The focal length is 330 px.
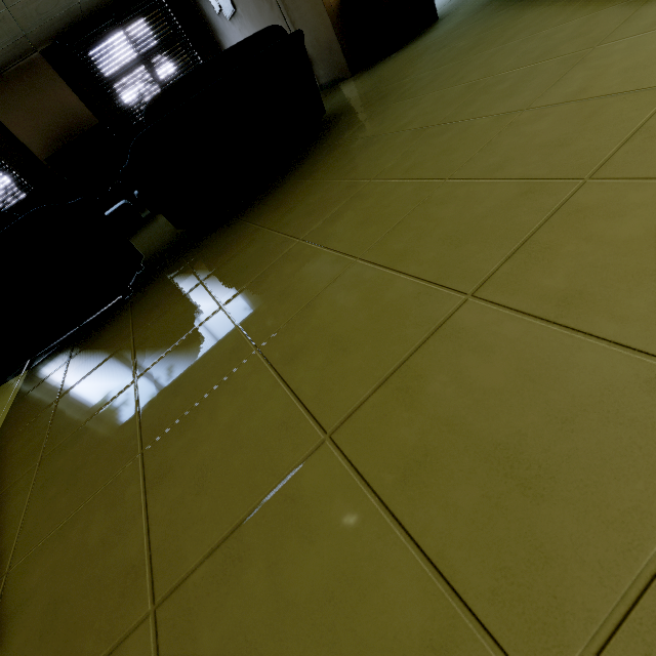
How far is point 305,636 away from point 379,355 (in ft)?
1.85

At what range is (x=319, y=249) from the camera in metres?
1.46

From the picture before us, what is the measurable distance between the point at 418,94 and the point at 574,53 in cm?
106

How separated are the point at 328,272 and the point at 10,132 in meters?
8.22

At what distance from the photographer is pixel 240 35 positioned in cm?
621

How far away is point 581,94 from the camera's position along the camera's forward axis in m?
1.25

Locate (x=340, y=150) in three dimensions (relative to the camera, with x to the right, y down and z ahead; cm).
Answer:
(9, -130, 240)

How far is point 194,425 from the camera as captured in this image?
1039 mm

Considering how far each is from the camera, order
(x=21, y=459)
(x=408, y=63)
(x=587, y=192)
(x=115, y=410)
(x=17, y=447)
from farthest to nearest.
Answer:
(x=408, y=63)
(x=17, y=447)
(x=21, y=459)
(x=115, y=410)
(x=587, y=192)

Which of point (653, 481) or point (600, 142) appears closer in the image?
point (653, 481)

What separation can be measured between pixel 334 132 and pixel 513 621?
324 cm

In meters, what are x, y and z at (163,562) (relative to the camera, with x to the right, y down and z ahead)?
(-0.38, 0.54, 0.75)

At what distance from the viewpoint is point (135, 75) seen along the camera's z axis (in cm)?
654

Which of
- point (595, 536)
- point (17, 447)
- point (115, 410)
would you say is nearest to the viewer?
point (595, 536)

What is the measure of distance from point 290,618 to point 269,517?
181 mm

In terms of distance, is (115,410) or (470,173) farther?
(115,410)

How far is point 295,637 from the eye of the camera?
532mm

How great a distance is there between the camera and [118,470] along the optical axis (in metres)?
1.08

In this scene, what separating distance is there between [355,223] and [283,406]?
0.91 m

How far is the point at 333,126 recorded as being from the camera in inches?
121

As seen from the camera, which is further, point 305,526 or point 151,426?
point 151,426

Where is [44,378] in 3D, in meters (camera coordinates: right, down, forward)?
(-1.87, 0.34, 2.17)

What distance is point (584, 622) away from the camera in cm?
40
